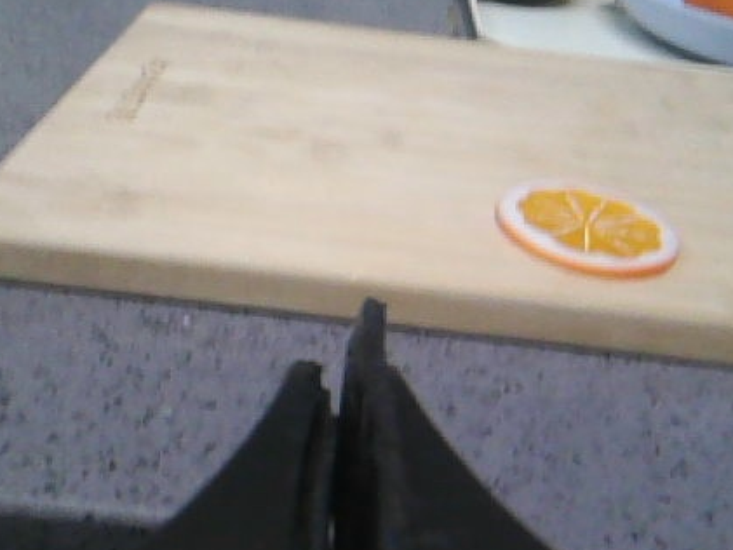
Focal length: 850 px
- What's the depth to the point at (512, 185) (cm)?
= 31.2
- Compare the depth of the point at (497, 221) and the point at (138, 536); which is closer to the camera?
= point at (138, 536)
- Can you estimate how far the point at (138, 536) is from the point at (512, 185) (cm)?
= 18.4
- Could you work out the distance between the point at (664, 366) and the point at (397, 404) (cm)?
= 17.5
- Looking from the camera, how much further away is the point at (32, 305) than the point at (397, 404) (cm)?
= 14.5
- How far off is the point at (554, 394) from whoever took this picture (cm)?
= 23.8
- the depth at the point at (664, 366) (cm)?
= 25.5
